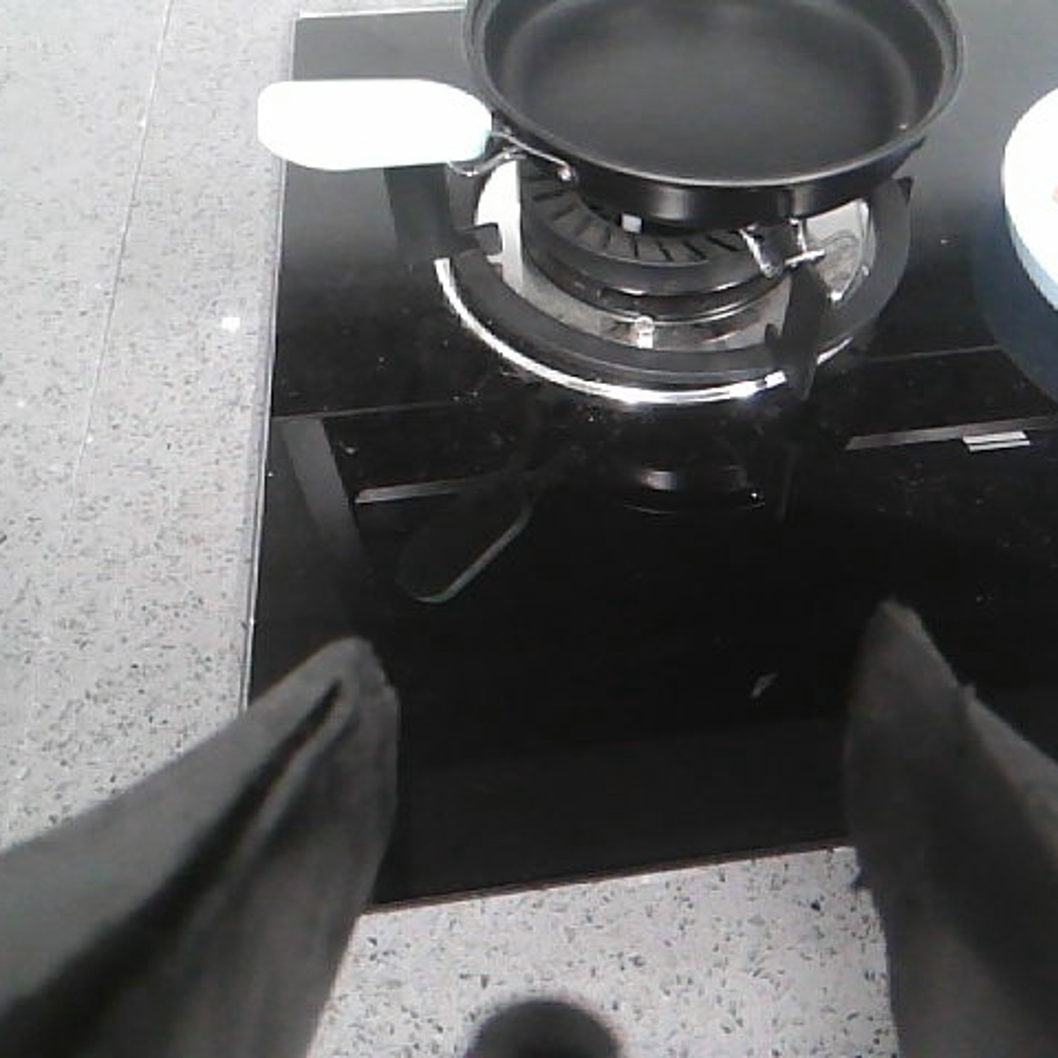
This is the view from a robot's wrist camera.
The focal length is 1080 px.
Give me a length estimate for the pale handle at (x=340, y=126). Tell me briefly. Estimated 6.4 centimeters.
